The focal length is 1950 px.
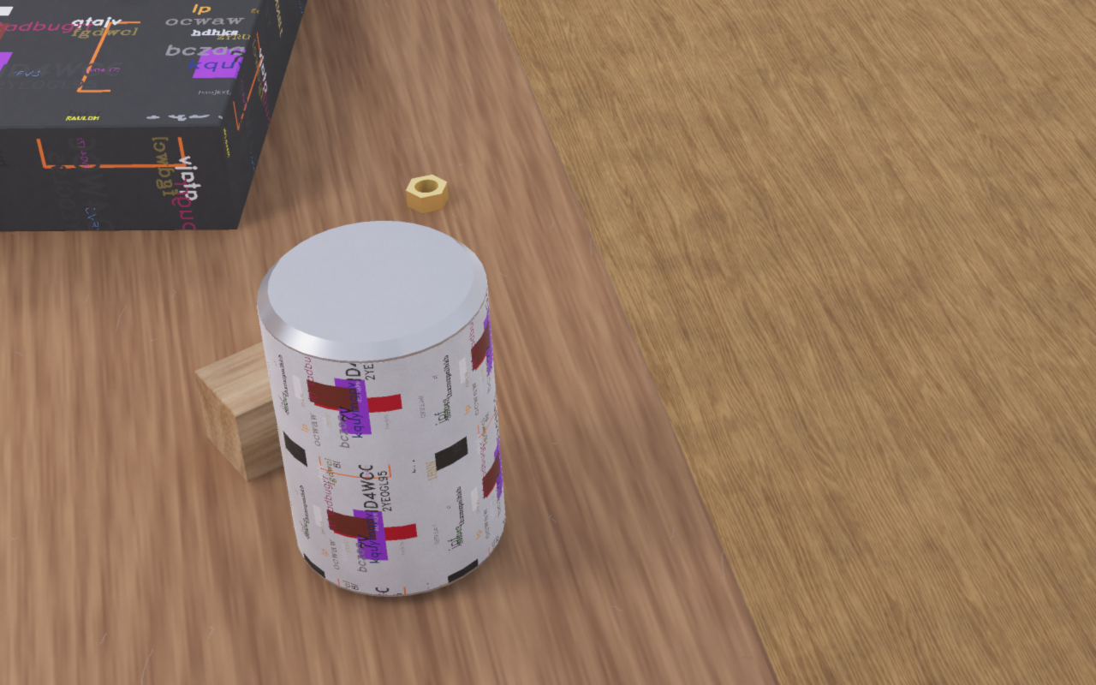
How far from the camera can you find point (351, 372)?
1.973ft

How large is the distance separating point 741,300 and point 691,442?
26.2 centimetres

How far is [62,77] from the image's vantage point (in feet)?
2.787

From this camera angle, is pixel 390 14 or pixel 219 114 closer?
pixel 219 114

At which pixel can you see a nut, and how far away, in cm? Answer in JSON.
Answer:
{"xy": [427, 193], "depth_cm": 84.6}

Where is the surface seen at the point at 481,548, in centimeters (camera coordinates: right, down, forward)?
(-2.3, 7.0, 66.8)

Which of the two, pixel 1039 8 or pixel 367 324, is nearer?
pixel 367 324

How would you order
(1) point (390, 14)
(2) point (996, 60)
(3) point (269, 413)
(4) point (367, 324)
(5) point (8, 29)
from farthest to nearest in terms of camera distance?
(2) point (996, 60) → (1) point (390, 14) → (5) point (8, 29) → (3) point (269, 413) → (4) point (367, 324)

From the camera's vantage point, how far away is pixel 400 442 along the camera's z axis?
0.620 m

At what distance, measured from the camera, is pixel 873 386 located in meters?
2.173

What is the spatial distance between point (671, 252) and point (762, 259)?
0.365 ft

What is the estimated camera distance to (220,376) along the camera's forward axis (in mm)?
714

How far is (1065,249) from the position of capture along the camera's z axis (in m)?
2.361

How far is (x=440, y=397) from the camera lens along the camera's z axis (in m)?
0.616

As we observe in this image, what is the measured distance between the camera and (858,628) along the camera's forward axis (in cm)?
188.6

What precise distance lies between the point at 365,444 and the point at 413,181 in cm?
25.7

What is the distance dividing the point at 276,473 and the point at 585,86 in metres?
2.039

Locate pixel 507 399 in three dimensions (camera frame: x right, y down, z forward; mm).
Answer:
(-16, 22, 747)
